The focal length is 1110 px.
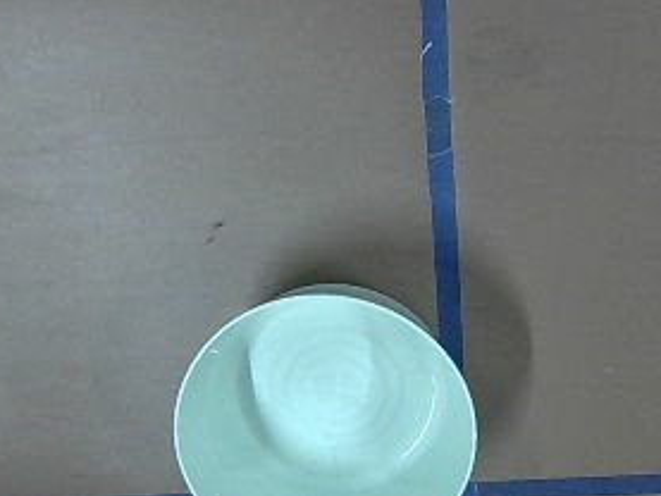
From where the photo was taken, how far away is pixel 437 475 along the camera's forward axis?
0.46 meters

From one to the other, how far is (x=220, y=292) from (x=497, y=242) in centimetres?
11.9

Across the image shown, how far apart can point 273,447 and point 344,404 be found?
3.7cm

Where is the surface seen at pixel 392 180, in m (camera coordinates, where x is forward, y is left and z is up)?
(0.452, -0.025, 0.028)

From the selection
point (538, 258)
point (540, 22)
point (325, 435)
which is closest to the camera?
point (540, 22)

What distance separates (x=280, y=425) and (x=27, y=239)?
0.435 ft

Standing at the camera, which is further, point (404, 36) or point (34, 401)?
point (34, 401)

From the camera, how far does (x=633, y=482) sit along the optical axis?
0.48 meters

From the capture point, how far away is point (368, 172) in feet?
1.48

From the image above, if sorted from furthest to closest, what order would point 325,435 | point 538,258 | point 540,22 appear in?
point 325,435 > point 538,258 > point 540,22

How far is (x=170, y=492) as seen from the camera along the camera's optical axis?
0.51 m

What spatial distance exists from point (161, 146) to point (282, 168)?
0.05 meters

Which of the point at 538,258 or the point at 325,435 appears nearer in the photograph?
the point at 538,258

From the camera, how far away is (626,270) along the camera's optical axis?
0.45 metres

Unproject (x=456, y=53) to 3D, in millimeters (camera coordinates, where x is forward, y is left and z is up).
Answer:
(433, -50, 77)

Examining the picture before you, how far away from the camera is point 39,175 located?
468 millimetres

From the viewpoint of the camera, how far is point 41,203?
472mm

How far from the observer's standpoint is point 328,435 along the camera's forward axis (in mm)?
489

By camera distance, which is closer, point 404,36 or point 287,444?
point 404,36

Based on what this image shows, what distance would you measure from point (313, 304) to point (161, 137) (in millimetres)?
93

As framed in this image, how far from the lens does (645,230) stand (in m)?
0.45

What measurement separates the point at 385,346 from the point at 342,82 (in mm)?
113

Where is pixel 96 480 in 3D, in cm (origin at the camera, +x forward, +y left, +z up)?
(51.1, 10.4, -10.4)
